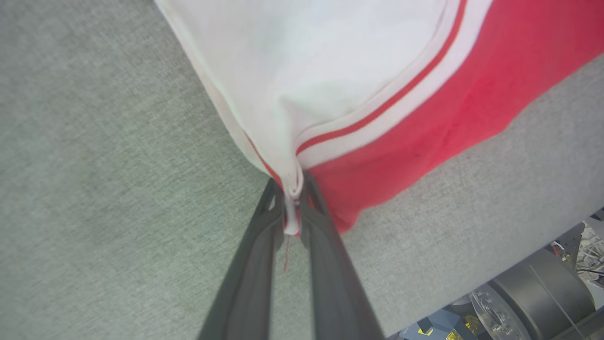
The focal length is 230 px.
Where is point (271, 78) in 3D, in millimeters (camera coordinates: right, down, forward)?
(-12, -34, 93)

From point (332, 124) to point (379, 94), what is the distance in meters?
0.024

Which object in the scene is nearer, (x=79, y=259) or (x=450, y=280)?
(x=79, y=259)

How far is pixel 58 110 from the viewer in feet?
0.290

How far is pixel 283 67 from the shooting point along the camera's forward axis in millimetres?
92

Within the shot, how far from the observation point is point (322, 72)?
9.4 centimetres

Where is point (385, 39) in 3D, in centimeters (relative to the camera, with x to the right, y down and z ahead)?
(3.4, -5.0, 9.3)

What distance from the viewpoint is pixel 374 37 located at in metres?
0.093

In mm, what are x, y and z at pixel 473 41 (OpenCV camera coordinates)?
(73, -52, 95)

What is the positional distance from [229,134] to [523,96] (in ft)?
0.465

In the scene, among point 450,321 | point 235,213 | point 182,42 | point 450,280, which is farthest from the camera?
point 450,321

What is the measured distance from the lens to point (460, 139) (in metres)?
0.111

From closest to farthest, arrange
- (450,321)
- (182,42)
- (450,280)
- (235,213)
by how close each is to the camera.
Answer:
(182,42), (235,213), (450,280), (450,321)

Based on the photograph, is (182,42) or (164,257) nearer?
(182,42)

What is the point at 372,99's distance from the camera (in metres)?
0.100

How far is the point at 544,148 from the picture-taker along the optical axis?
0.122 metres

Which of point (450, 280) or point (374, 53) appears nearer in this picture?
point (374, 53)

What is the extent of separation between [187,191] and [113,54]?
0.061 meters

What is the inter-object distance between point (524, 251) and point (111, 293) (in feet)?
0.808

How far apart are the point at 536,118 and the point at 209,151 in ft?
0.540

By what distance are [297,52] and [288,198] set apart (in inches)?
2.35

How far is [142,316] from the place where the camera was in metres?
0.120

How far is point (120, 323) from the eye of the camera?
0.120m
